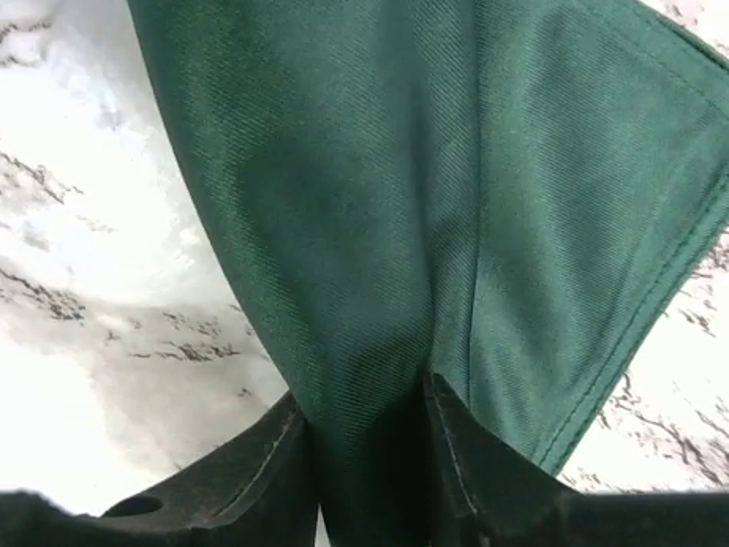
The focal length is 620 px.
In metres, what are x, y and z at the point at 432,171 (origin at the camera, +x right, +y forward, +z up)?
(0.015, 0.133, 0.022)

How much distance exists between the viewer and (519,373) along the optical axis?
154 millimetres

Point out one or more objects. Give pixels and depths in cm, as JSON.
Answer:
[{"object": "napkin", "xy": [410, 193], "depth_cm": 12.9}]

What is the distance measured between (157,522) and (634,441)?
0.14 meters

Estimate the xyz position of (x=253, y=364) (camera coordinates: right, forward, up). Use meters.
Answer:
(-0.027, 0.151, -0.022)

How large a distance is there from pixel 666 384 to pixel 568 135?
2.88 inches

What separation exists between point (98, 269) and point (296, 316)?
0.165ft

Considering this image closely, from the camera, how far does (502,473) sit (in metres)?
0.08

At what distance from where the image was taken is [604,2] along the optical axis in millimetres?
132

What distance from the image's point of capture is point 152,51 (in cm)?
11.8

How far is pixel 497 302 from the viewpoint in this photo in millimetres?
149

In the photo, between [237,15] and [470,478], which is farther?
[237,15]

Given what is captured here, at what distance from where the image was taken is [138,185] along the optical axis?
0.454 feet

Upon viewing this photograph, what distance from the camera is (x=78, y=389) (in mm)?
150

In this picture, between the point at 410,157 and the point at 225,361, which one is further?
the point at 225,361

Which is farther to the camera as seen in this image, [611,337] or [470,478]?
[611,337]

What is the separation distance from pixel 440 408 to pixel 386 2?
0.08 metres

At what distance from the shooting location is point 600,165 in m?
0.14
